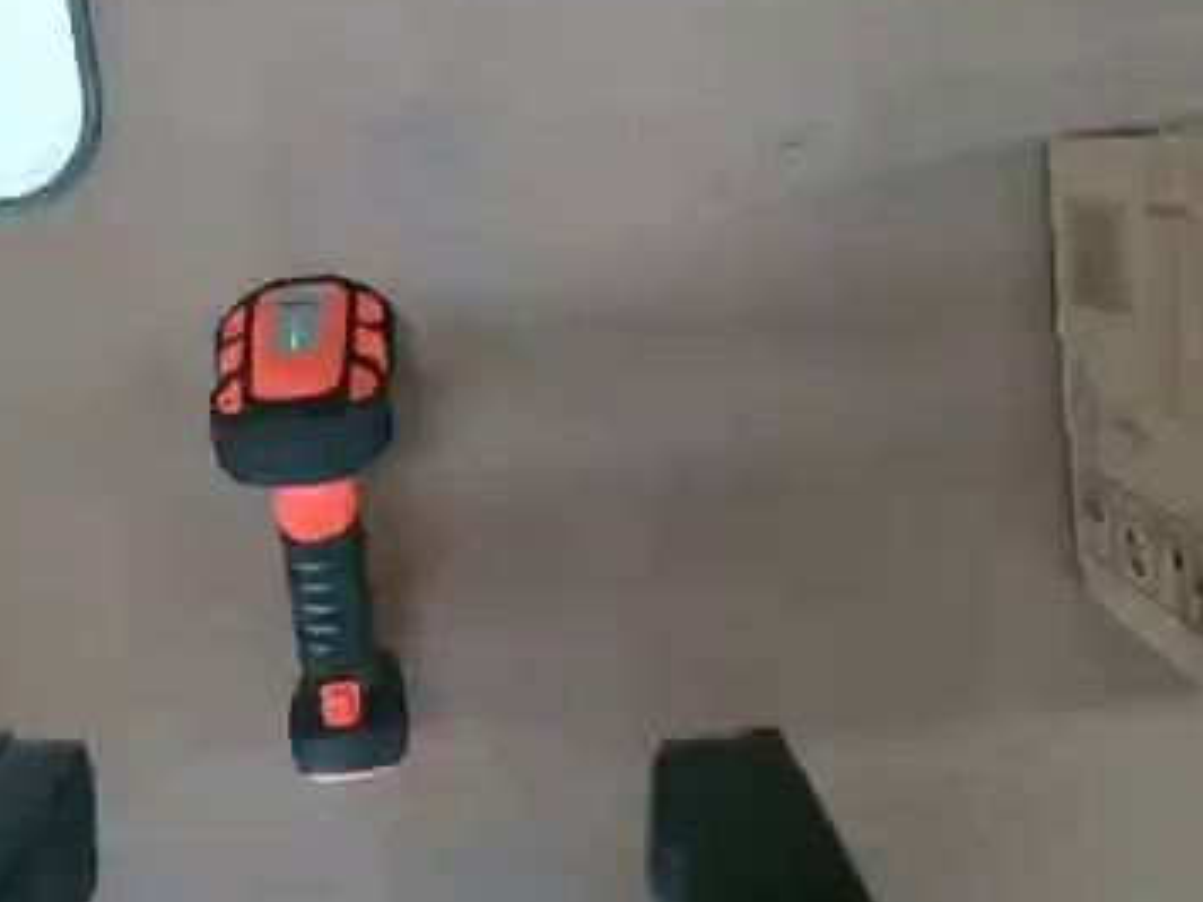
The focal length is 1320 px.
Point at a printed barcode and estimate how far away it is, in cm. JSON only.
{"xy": [1099, 272], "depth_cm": 50.8}
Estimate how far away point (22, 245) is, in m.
0.566
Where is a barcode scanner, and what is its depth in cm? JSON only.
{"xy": [306, 347], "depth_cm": 50.9}
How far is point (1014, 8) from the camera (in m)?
0.536
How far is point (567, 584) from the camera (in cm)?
57.9
